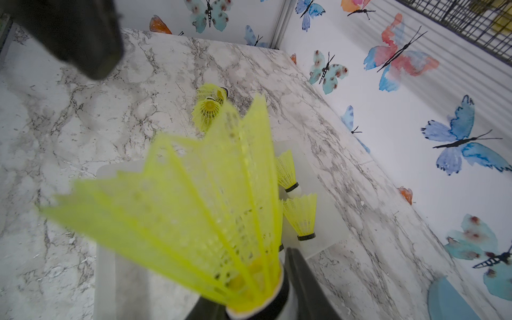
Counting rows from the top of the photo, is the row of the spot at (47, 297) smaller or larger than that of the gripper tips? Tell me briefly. The row number is larger for the spot at (47, 297).
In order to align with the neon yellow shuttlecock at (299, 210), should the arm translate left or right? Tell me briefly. Going by the photo, right.
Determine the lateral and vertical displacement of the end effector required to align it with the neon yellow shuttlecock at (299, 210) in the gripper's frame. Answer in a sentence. Shift 6.0 cm right and 9.1 cm down.
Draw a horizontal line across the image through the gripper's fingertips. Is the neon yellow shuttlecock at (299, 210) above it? Yes.
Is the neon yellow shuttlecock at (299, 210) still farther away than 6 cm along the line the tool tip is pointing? Yes.
